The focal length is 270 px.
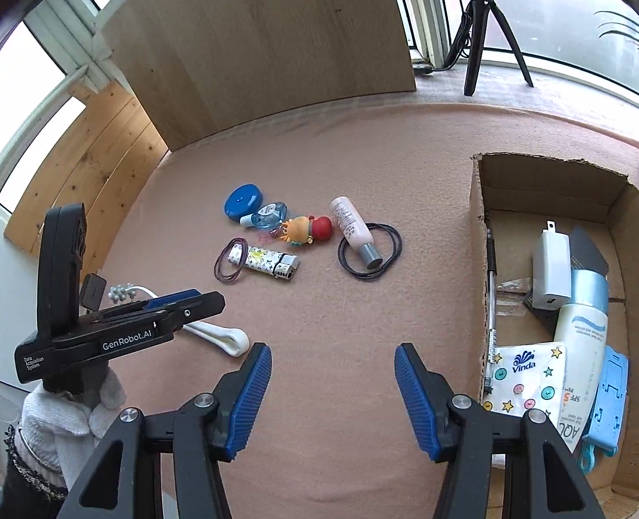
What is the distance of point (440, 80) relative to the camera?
0.33m

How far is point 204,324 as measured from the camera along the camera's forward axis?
0.24 m

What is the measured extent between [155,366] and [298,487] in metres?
0.21

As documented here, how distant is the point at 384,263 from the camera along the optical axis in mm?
215

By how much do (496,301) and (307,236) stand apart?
16.9cm

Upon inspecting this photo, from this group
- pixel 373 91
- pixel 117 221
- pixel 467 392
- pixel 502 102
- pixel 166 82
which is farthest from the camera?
pixel 117 221

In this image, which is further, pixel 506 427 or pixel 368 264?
pixel 368 264

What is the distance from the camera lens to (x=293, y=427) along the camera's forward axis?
0.590 feet

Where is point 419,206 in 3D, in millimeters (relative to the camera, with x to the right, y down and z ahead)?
(91, -50, 232)

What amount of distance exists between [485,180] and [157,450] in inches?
9.92

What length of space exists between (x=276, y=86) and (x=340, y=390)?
0.45 meters

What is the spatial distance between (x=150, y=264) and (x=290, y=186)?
243 millimetres

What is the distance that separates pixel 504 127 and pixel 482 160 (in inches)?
6.18

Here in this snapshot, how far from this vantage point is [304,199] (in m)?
0.29

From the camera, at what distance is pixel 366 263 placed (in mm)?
213

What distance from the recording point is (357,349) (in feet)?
0.63

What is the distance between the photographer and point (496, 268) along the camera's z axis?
0.558 feet

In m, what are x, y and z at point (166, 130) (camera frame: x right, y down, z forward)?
(-0.353, -0.301, 0.495)

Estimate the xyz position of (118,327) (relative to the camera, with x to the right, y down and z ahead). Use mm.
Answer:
(-118, 37, 121)

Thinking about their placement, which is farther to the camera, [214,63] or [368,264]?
[214,63]

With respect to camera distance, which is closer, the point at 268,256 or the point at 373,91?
the point at 268,256

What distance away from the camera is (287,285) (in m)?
0.24

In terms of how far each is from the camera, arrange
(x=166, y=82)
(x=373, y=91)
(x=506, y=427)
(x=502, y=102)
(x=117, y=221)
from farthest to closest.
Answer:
(x=117, y=221), (x=166, y=82), (x=373, y=91), (x=502, y=102), (x=506, y=427)
